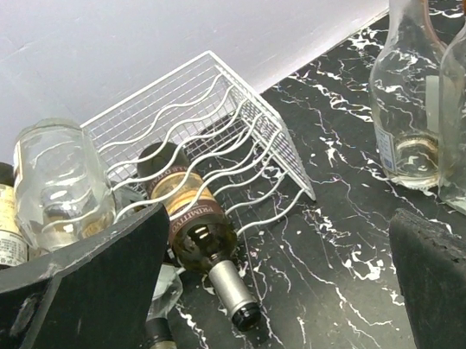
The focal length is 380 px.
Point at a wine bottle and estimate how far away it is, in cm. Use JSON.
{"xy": [203, 238], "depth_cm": 40.8}
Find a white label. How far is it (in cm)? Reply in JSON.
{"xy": [384, 137], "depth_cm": 40.3}
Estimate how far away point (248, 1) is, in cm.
60.3
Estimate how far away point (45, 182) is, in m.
0.358
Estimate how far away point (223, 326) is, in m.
0.403
